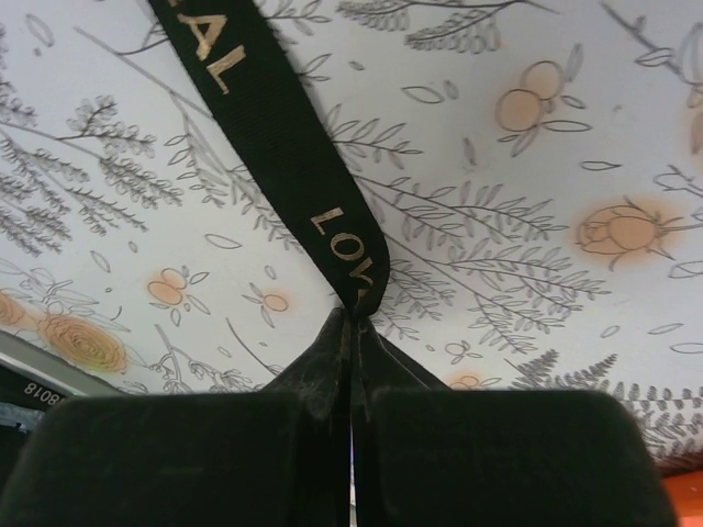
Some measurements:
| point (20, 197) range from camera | 0.140 metres |
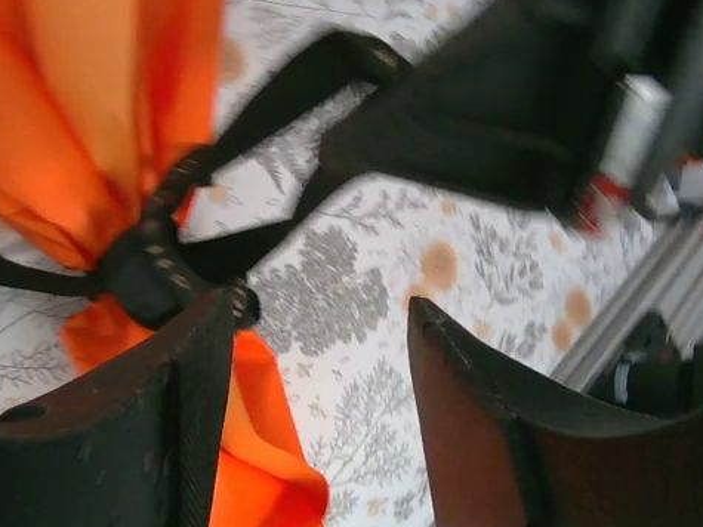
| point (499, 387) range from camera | 0.088 metres |
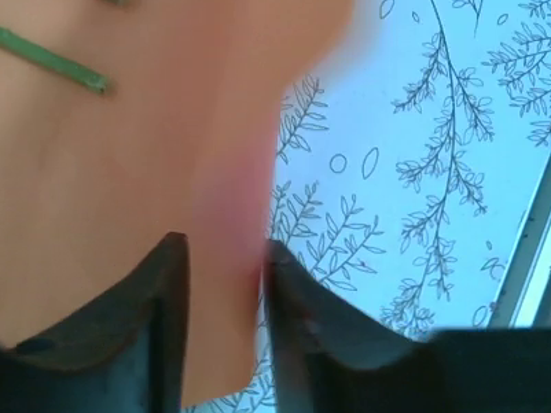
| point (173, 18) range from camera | 0.173 metres |
